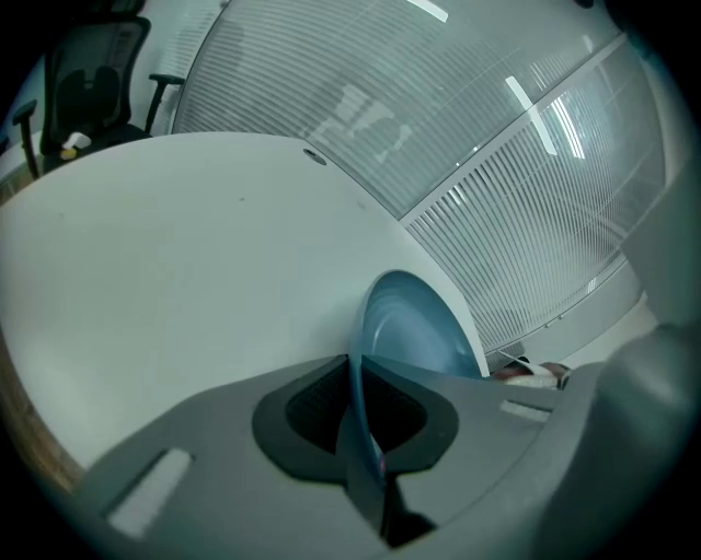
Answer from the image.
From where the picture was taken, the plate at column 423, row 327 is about 7.7 inches away.
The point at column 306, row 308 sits 4.8 inches from the camera.
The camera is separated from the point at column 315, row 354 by 4.2 inches.
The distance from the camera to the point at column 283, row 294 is 4.5 inches.
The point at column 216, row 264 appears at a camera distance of 3.6 inches.
